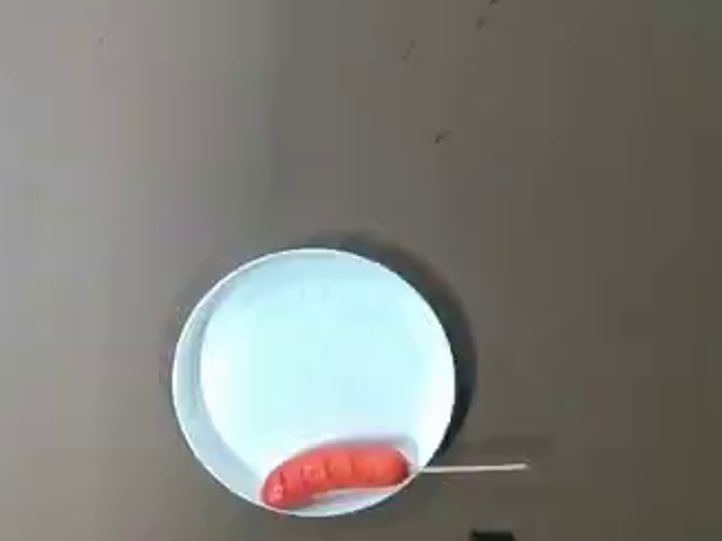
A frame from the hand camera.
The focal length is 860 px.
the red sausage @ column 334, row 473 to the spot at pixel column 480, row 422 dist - 4.1 inches.
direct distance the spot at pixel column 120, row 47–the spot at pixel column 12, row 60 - 2.8 inches.
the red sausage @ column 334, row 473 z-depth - 22.1 inches.
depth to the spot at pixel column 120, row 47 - 20.7 inches.
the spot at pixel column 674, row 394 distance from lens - 23.3 inches.
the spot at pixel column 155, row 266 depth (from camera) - 21.9 inches.
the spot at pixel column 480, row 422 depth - 23.2 inches.
